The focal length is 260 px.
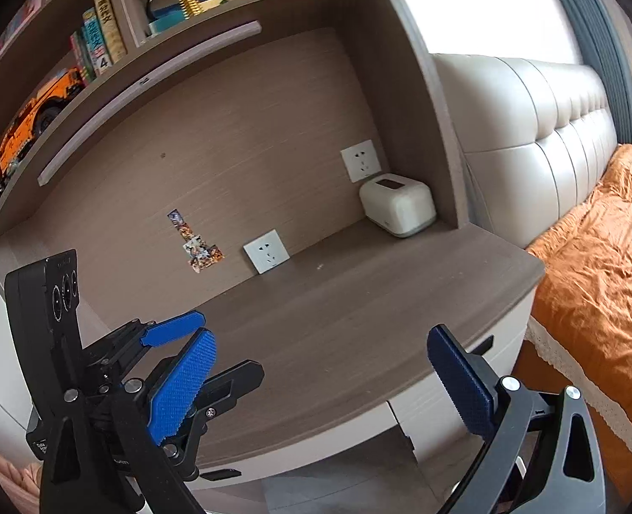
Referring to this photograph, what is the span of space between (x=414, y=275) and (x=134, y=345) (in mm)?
406

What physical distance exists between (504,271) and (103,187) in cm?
82.1

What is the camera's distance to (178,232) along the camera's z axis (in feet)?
1.79

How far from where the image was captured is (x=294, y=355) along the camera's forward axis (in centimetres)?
38.1

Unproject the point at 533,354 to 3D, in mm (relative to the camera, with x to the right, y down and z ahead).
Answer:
(646, 289, 533)

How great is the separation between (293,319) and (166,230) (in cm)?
36.2

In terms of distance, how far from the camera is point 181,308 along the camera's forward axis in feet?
2.04

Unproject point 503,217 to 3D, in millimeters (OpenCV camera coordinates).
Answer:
(507, -108, 567)

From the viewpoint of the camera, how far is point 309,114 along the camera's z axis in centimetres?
51.8

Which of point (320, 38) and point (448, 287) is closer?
point (448, 287)

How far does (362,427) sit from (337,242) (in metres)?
0.41

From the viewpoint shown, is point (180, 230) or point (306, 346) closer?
point (306, 346)

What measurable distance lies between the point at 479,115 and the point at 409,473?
3.819 feet

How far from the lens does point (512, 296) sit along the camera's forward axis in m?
0.29

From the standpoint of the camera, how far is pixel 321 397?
303mm

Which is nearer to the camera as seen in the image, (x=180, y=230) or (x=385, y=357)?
(x=385, y=357)

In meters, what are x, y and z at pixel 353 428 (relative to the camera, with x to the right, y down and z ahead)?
(0.054, 0.249, 0.319)

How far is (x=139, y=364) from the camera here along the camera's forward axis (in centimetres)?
50.6

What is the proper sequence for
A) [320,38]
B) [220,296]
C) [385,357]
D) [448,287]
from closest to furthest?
[385,357] → [448,287] → [320,38] → [220,296]

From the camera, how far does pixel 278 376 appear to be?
1.172 ft

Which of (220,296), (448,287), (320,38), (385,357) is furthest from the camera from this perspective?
(220,296)

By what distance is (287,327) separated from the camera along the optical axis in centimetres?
44.0

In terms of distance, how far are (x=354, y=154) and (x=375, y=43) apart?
0.27 meters
